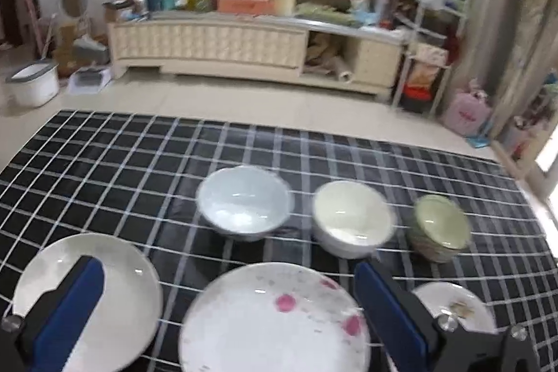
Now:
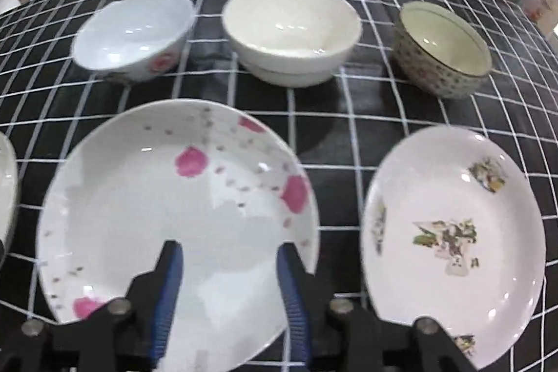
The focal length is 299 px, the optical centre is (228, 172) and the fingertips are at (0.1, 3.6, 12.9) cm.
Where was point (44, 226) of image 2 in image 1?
[184, 336]
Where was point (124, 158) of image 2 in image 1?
[242, 295]
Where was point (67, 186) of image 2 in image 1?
[202, 310]
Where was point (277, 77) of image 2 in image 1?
[337, 251]
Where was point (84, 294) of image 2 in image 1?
out of view
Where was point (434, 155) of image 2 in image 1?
[430, 300]
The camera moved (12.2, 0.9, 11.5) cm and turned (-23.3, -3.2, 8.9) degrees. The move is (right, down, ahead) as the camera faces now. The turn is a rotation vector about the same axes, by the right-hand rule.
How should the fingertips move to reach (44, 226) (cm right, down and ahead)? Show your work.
In image 1: (184, 336)
Lens distortion: too large to triangulate
Estimated depth ~ 18.2 cm
Right of the camera ~ -13.1 cm
Down from the camera ~ 3.9 cm
From the fingertips = (right, down, depth) - fingertips = (-13.1, 3.9, 18.2) - (0.1, 3.6, 12.9) = (-13.2, 0.3, 5.3) cm
If I closed now, would that point be between the fingertips? no
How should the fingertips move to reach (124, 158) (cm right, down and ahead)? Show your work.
In image 1: (242, 295)
Lens distortion: small
Without the rotation = (242, 295) rotated by (23.3, 3.2, -8.9) degrees = (266, 163)
Parallax in x = 266 - 124 = 142 px
Pixels from centre = 266 - 228 = 38 px
Depth = (focal length * move right - pixels from centre * move ahead) / parallax = (299 * 12.2 - 38 * 11.5) / 142 = (3647.8 - 437) / 142 = 3210.8 / 142 = 22.6 cm
Right of the camera ~ -8.2 cm
Down from the camera ~ -1.1 cm
From the fingertips = (right, down, depth) - fingertips = (-8.2, -1.1, 22.6) - (0.1, 3.6, 12.9) = (-8.3, -4.7, 9.7) cm
If I closed now, would that point be between the fingertips? no
